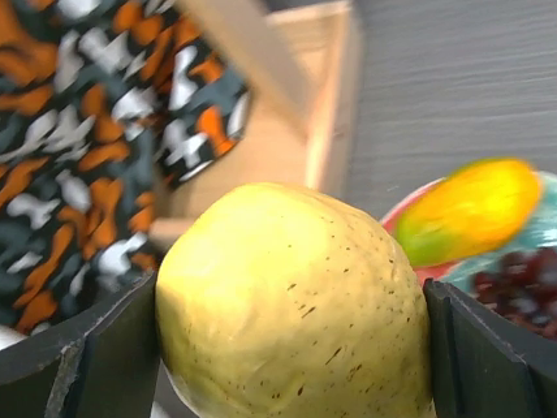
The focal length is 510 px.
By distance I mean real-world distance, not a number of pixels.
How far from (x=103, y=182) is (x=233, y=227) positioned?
1.380 feet

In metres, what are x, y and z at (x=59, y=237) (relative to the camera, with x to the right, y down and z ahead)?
(-0.205, 0.027, 0.488)

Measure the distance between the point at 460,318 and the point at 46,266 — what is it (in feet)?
1.467

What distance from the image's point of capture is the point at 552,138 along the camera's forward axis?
0.397 metres

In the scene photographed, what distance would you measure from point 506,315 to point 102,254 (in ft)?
1.204

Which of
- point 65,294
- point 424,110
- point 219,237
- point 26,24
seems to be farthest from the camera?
point 65,294

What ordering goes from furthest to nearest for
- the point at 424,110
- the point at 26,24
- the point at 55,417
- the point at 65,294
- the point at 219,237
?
the point at 65,294
the point at 424,110
the point at 26,24
the point at 219,237
the point at 55,417

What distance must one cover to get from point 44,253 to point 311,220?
41.9cm

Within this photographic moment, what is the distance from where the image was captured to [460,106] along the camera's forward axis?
0.443m

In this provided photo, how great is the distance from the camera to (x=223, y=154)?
0.532m

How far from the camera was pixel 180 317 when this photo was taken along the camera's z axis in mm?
120

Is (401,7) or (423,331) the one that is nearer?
(423,331)

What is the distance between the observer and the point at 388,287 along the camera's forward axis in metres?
0.120

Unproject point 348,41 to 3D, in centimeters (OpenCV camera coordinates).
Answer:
(6.5, -15.4, 47.4)

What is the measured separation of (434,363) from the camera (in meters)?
0.134

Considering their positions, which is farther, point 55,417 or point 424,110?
point 424,110

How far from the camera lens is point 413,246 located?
35.6 centimetres

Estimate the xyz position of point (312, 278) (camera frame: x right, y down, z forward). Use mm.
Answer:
(8, 16, 115)

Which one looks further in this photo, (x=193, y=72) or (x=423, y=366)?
(x=193, y=72)

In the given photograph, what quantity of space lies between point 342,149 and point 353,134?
29mm

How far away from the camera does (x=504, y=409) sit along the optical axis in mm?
86

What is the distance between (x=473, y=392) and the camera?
4.06 inches

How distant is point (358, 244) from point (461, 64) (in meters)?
0.391
